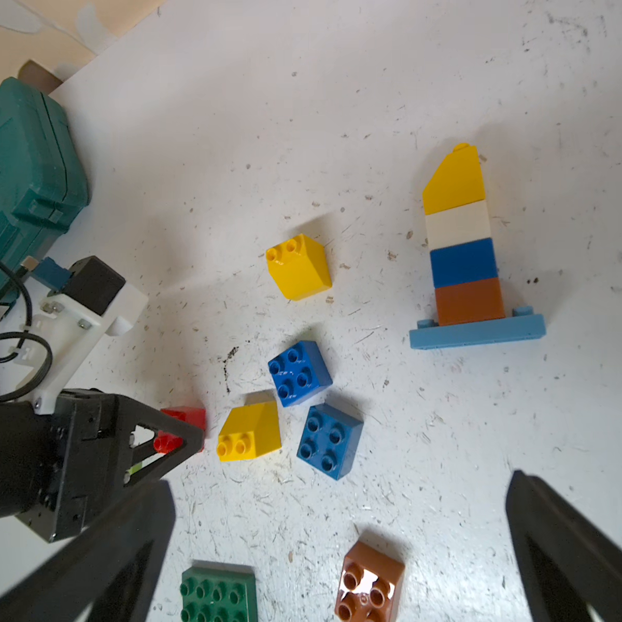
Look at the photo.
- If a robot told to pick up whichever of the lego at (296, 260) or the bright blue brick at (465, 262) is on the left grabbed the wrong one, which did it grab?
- the bright blue brick
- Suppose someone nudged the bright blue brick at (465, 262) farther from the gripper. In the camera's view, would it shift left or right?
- right
